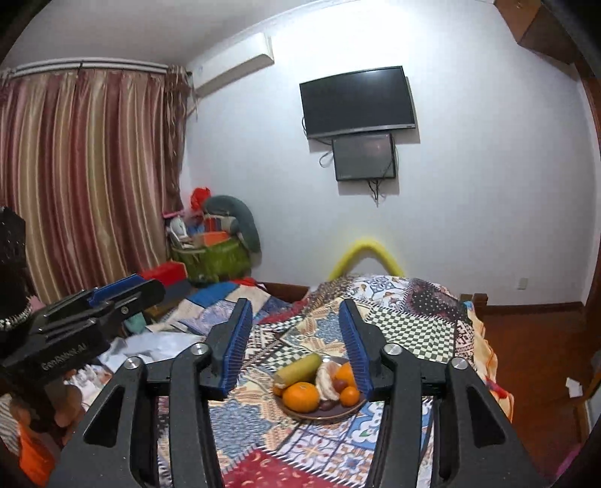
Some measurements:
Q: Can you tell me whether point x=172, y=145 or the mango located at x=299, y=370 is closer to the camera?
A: the mango located at x=299, y=370
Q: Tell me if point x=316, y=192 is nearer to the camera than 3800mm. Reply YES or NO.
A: YES
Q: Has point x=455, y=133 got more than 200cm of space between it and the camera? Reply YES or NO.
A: NO
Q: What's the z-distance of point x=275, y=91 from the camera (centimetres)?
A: 149.9cm
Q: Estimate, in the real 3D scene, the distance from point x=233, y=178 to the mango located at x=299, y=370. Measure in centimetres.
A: 180.8cm
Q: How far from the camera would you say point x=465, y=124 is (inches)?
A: 39.0in
